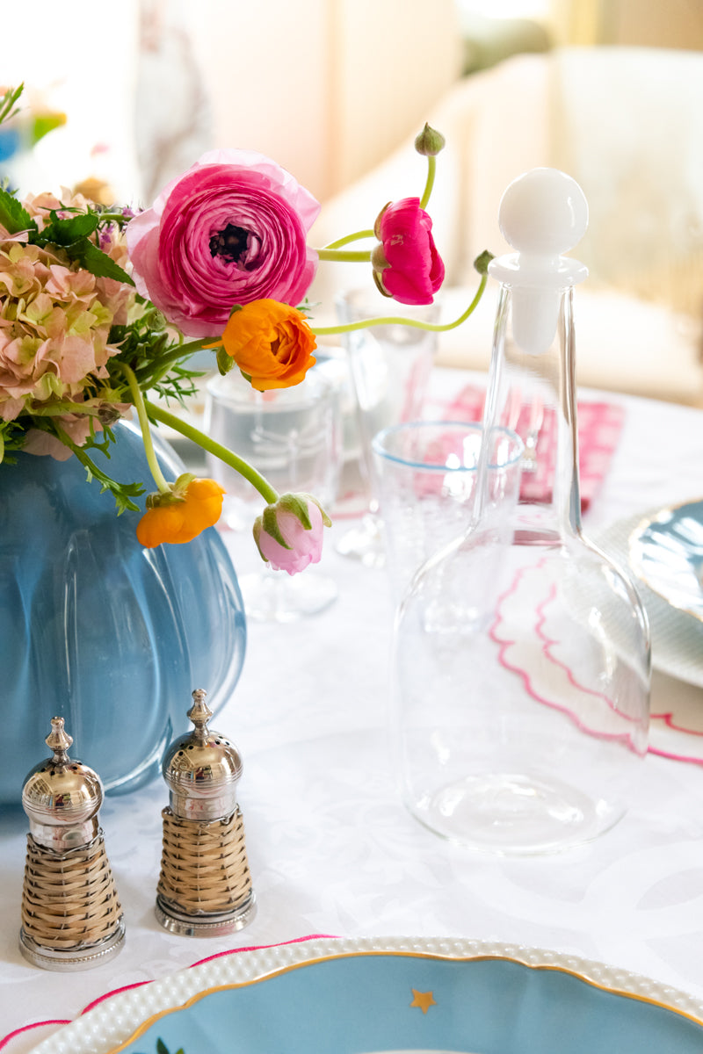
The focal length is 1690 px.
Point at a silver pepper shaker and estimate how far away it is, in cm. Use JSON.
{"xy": [67, 865], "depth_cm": 62.3}
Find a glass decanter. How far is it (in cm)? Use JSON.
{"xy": [523, 595], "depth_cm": 72.7}
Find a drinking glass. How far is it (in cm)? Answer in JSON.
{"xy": [382, 390], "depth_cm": 92.6}
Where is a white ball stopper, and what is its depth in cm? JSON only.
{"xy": [539, 251], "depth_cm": 65.4}
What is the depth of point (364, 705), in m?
0.791
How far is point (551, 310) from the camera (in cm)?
66.6
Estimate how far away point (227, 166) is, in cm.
60.7
